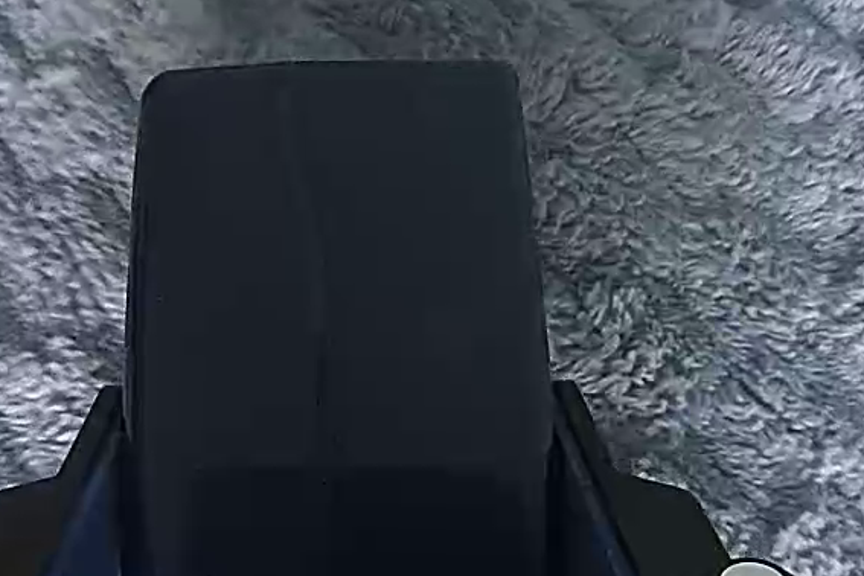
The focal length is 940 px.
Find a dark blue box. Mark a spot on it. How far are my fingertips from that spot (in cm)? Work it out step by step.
Where the fingertips would meet: pixel (344, 440), depth ≈ 12.9 cm
Dark blue box: pixel (334, 346), depth ≈ 10.8 cm
Forward = object depth - fingertip depth = 10.8 - 12.9 = -2.1 cm
Right of the fingertips ≈ -0.1 cm
Down from the fingertips ≈ -1.7 cm
Straight-line distance = sqrt(forward^2 + right^2 + down^2) = sqrt((-2.1)^2 + (-0.1)^2 + (-1.7)^2) = 2.7 cm
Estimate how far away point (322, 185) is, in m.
0.116
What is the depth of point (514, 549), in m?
0.097
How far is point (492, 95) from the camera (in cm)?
12.0
